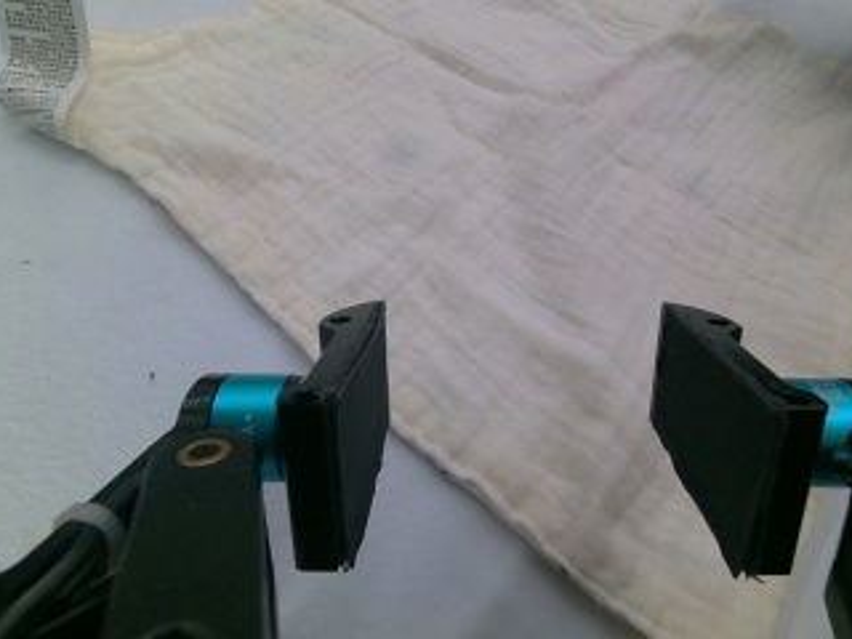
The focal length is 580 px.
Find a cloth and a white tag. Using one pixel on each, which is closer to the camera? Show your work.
Cloth: pixel (531, 166), depth ≈ 22.0 cm
White tag: pixel (43, 35), depth ≈ 19.6 cm
Compare the depths: 19.6 < 22.0
Answer: white tag
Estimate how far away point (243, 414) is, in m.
0.08
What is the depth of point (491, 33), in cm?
27.8
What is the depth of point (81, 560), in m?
0.06
